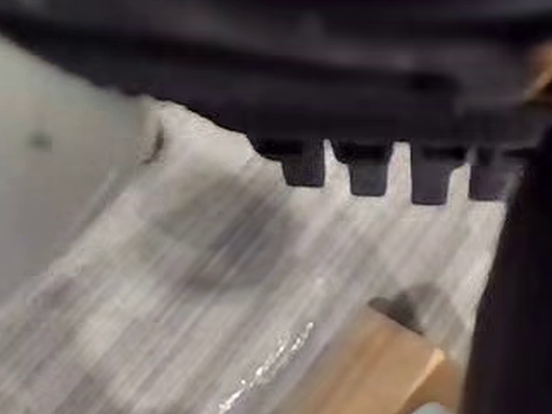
- Give the depth of the point at (69, 102) relative to the camera.
[A] 58 millimetres
[B] 86 millimetres
[C] 127 millimetres
[D] 39 millimetres
- [B]
- does the point at (278, 216) sit closer to the lens than the point at (18, 81) does
[A] Yes
[B] No
- [B]
- Tell me which of the point at (364, 368) and the point at (404, 261) is more distant from the lens.
[A] the point at (404, 261)
[B] the point at (364, 368)
- [A]
- How far is the point at (140, 269) away from the point at (18, 81)?
[A] 589 millimetres
[B] 303 millimetres
- [A]
